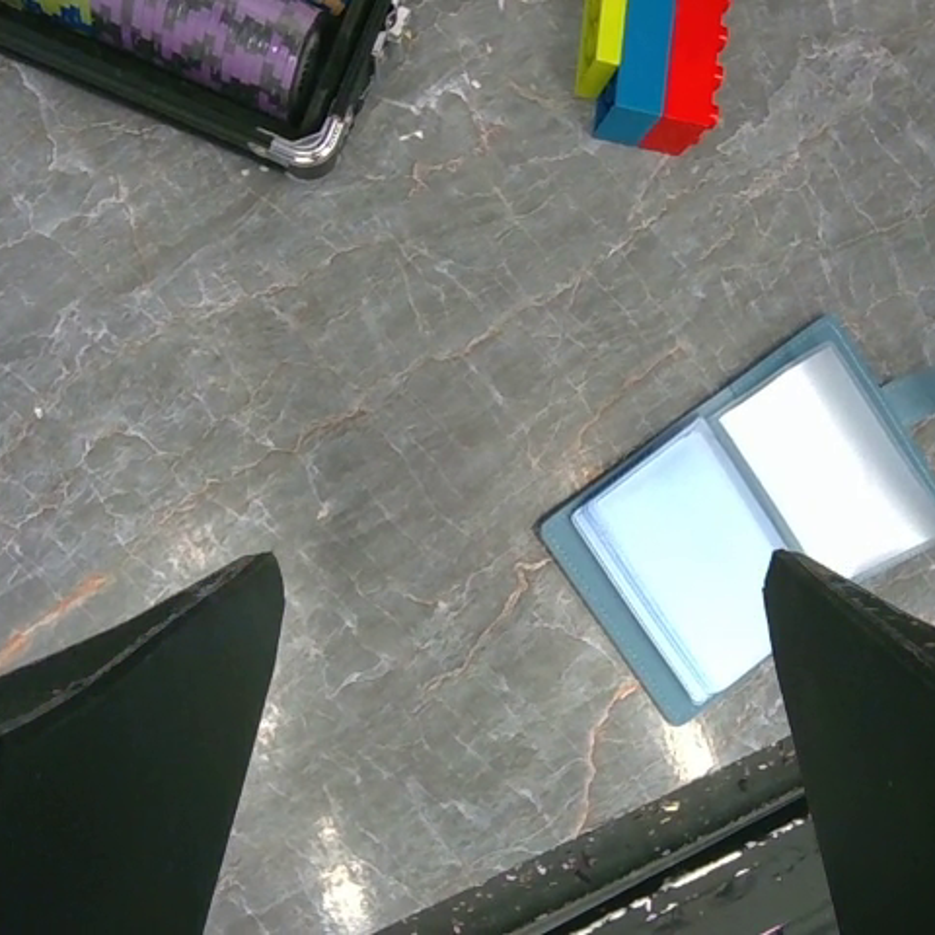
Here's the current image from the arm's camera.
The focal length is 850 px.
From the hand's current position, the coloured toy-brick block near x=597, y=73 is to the right.
